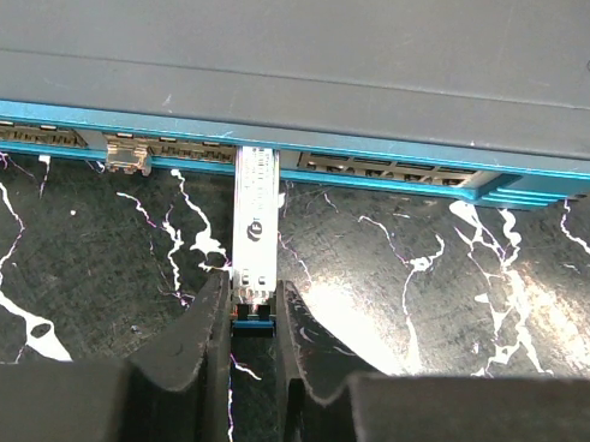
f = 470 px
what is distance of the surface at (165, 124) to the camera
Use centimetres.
13.4 centimetres
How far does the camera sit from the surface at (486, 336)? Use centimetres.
17.2 centimetres
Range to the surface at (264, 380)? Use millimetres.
162 millimetres
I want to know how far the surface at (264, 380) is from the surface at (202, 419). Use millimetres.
93 millimetres
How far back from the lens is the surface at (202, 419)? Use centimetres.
7.2 centimetres
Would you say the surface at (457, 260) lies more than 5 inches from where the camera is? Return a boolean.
True
